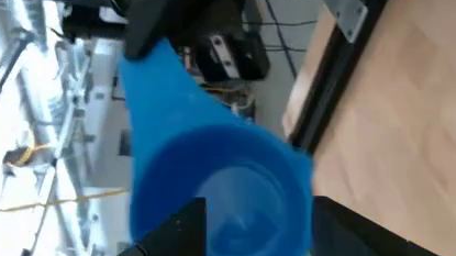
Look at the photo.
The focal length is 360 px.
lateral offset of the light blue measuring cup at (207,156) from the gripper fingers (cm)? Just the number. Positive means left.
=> +2
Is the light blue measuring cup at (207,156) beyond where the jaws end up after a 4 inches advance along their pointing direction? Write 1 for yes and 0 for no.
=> 0
